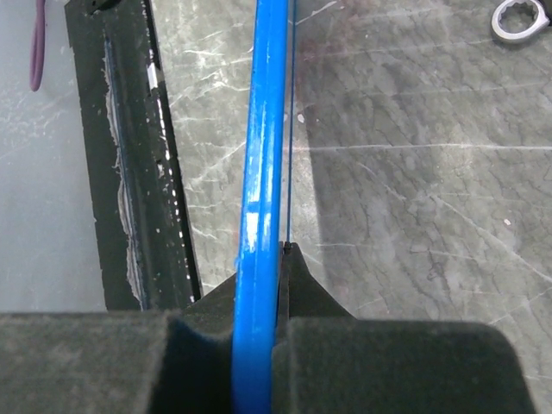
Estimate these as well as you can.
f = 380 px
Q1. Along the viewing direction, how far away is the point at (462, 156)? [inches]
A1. Approximately 9.8 in.

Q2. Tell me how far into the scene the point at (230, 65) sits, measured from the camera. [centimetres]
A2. The depth is 35.5 cm.

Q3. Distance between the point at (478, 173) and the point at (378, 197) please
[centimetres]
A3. Close to 6.9 cm.

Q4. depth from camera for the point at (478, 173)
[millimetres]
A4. I'd say 244 mm.

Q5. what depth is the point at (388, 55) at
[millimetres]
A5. 282 mm from the camera.

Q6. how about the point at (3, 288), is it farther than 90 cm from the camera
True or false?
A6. False

